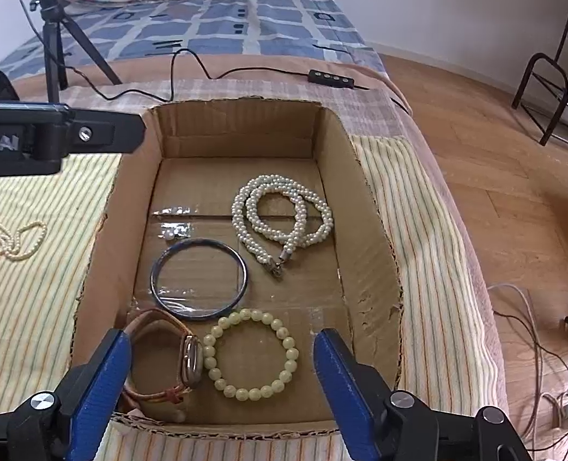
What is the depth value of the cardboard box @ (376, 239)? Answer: 210 mm
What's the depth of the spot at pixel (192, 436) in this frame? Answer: 120 mm
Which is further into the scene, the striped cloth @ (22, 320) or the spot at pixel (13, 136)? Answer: The striped cloth @ (22, 320)
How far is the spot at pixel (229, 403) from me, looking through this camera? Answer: 183 mm
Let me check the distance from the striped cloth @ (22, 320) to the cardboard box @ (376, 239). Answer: 266 mm
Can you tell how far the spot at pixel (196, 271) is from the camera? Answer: 239 mm
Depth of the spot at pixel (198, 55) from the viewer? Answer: 503 mm
